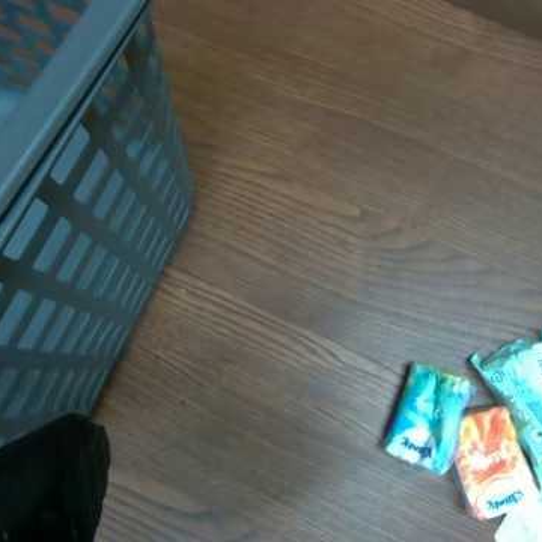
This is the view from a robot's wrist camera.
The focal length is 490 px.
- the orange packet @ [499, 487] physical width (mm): 53
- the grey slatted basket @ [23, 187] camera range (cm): 16
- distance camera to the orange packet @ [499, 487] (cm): 37
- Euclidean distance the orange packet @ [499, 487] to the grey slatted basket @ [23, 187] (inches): 14
